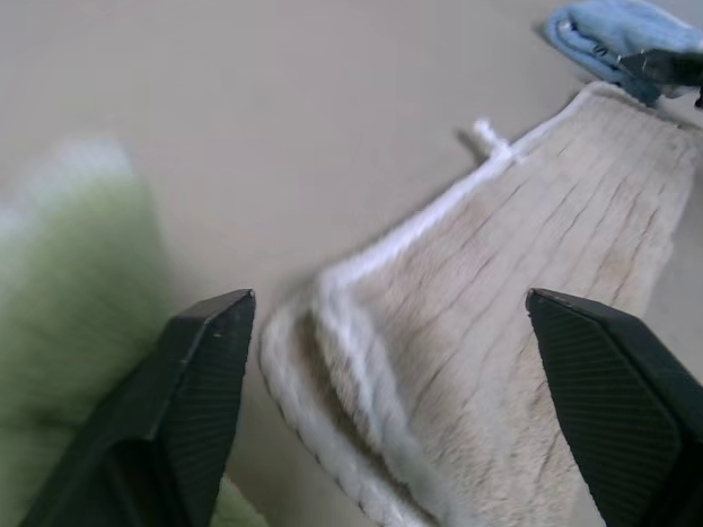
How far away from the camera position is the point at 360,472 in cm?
13.0

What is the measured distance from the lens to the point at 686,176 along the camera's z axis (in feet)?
1.196

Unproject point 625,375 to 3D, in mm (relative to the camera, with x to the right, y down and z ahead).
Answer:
(42, 17, 68)

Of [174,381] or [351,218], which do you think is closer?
[174,381]

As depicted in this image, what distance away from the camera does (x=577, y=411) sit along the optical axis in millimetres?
82

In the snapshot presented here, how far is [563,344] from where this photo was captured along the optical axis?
0.289 ft

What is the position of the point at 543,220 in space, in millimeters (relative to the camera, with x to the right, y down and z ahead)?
(103, -23, 239)

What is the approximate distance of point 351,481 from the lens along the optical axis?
12.8 cm

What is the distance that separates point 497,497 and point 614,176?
0.260 metres

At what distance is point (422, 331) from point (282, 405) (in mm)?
60

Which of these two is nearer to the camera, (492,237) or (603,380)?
(603,380)

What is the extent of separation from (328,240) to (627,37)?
0.458 metres

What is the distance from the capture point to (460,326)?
0.173 meters

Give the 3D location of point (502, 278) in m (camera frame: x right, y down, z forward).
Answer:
(0.067, 0.007, 0.198)

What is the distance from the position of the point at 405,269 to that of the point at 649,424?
125 mm

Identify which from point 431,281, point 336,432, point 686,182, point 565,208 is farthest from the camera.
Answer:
point 686,182

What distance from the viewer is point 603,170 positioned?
0.309 meters

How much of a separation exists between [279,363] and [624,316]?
97 mm

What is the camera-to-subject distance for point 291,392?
0.137m

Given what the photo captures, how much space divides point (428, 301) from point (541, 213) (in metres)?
0.107

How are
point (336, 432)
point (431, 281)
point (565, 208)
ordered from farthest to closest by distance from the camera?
point (565, 208) > point (431, 281) > point (336, 432)

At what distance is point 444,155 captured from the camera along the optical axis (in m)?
0.253

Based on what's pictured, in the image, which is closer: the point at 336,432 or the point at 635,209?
the point at 336,432
